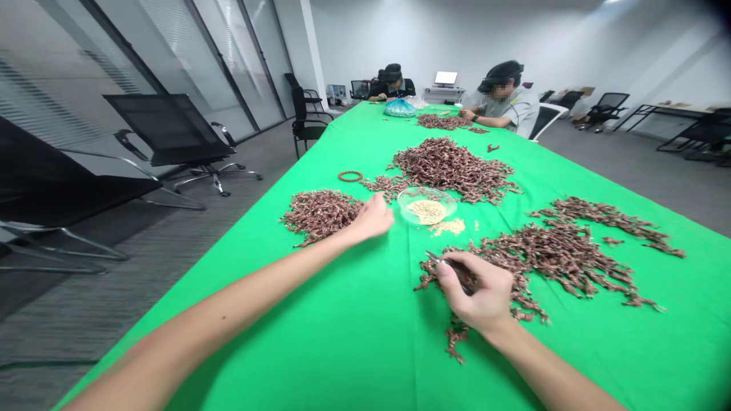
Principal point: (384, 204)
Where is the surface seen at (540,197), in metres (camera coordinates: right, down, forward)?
(0.489, -0.030, 0.567)

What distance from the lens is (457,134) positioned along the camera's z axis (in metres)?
1.123

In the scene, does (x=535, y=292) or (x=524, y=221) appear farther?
(x=524, y=221)

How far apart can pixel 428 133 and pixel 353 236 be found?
1100 mm

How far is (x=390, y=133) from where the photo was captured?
3.436 ft

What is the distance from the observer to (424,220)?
1.457ft

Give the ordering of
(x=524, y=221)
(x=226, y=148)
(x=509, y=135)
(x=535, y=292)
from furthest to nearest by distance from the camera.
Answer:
(x=226, y=148) → (x=509, y=135) → (x=524, y=221) → (x=535, y=292)

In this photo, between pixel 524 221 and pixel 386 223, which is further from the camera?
pixel 524 221

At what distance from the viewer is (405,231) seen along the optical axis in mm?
422

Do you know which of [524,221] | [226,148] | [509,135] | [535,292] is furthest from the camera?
[226,148]

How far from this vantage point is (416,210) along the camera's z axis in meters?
0.470

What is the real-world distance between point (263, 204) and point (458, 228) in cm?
50.7

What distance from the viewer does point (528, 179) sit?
0.670 metres

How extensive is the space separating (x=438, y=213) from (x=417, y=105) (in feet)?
5.922

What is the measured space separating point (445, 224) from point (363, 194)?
0.820ft

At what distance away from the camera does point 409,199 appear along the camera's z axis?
513 millimetres

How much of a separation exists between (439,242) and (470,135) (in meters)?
1.052

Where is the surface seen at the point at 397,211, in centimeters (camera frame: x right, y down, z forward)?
(3.2, 2.4, 47.0)

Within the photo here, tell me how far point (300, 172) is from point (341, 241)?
1.517 feet

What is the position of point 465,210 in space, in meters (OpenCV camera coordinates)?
(0.223, 0.020, 0.501)

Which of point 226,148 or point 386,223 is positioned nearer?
point 386,223

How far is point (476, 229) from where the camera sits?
1.445 ft

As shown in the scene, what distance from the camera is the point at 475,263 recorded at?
22.2 cm
